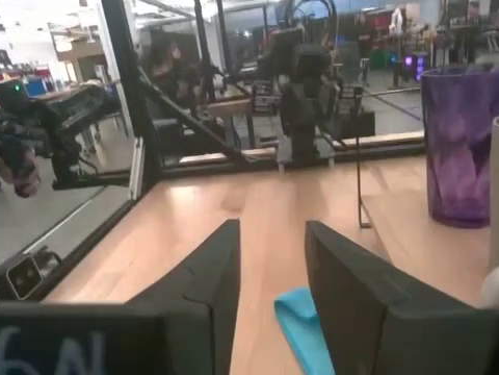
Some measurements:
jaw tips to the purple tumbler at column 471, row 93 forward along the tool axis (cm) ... 21.2
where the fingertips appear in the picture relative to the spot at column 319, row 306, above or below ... above
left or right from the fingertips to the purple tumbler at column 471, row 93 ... right
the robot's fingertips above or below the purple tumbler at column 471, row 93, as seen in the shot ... below
